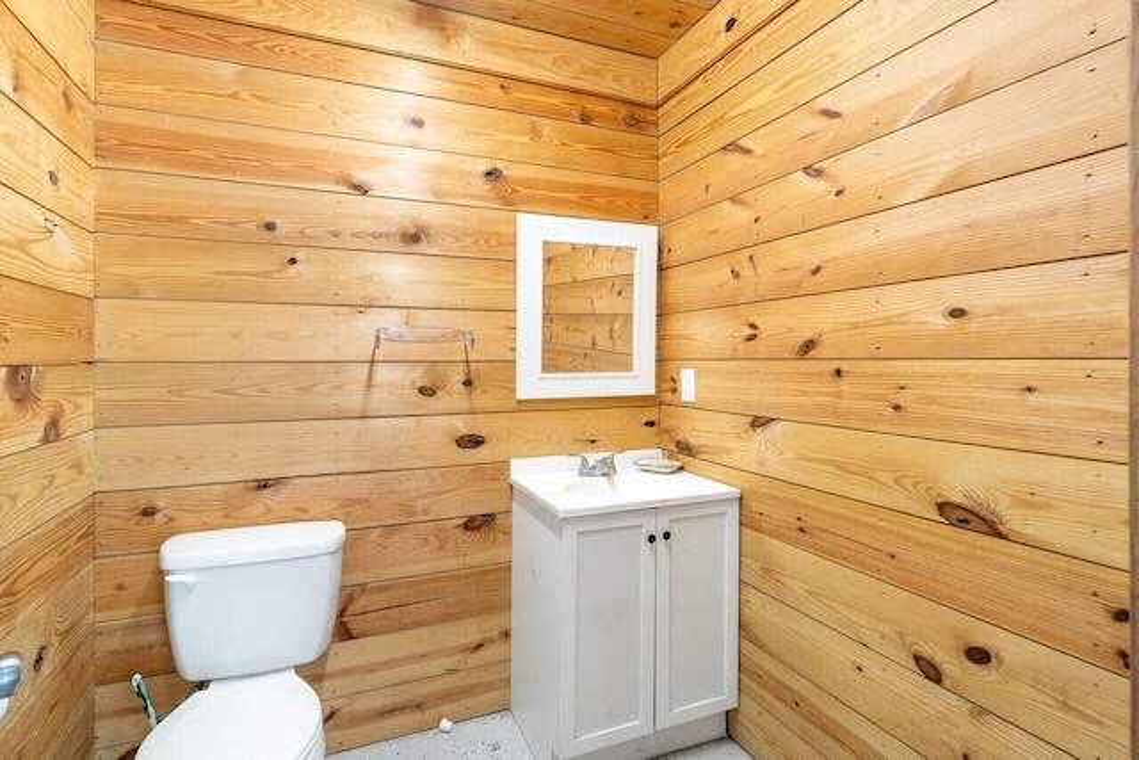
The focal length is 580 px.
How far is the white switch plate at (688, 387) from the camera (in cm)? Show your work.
Edges: (688, 367), (688, 402)
Real size ≈ 12.4 cm
Size in pixels = 402 - 367 = 35 px
Distance from the camera = focal length * real size / size in pixels = 580 * 12.4 / 35 = 205.5 cm
